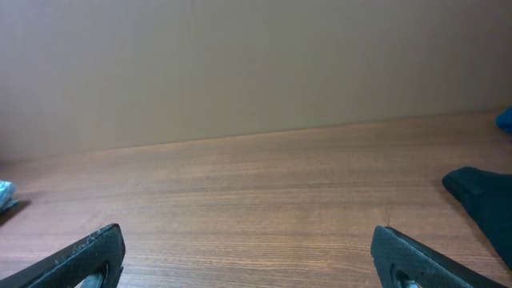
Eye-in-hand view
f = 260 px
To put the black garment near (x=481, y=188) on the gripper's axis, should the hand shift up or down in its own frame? It's down.
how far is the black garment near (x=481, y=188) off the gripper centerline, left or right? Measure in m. Should be 0.270 m to the right.
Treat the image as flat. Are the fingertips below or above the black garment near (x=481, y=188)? In the image, the fingertips are below the black garment near (x=481, y=188).
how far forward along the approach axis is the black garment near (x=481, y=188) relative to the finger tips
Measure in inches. About 7.4 in, forward only.
